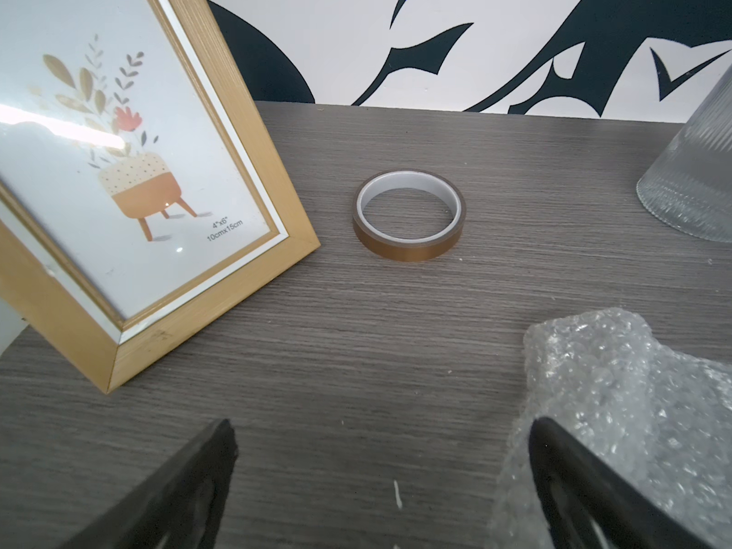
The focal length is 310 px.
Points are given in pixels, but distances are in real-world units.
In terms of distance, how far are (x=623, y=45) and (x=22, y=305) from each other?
1.784 ft

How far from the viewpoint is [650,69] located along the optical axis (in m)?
0.340

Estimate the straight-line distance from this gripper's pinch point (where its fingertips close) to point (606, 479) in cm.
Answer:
5.8

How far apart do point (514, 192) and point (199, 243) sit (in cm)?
25.3

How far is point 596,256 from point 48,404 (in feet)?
1.145

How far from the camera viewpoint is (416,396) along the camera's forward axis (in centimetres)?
16.5

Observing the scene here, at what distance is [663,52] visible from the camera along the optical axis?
32.8cm

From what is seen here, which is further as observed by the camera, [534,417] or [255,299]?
[255,299]

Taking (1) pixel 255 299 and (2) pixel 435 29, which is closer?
(1) pixel 255 299

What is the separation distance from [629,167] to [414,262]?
26.0 cm

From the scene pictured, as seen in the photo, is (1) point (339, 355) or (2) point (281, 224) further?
(2) point (281, 224)

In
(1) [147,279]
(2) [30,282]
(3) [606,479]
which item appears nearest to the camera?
(3) [606,479]

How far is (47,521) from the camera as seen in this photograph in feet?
0.444

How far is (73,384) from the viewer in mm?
173

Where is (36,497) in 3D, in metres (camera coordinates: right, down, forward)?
(-0.142, 0.090, 0.140)

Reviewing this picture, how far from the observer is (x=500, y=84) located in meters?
0.369

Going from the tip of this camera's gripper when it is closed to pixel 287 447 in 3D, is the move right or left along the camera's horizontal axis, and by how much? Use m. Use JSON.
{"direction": "left", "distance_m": 0.041}

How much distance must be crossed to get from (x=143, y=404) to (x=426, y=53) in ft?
1.344

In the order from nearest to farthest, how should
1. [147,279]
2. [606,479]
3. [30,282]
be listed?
[606,479] < [30,282] < [147,279]

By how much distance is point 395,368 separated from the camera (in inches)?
6.83

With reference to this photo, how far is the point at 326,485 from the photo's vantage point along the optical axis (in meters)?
0.142

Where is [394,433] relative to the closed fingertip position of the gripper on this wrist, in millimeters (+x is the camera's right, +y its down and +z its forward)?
(11, 27, 58)

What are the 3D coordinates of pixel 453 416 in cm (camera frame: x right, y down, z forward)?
(4.5, 6.8, 15.9)

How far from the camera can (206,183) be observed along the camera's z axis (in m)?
0.177

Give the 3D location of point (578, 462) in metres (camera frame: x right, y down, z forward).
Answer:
(0.052, 0.043, 0.074)

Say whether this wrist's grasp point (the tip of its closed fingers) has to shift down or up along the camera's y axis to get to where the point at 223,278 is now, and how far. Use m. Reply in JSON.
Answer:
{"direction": "up", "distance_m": 0.045}

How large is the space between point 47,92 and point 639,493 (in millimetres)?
240
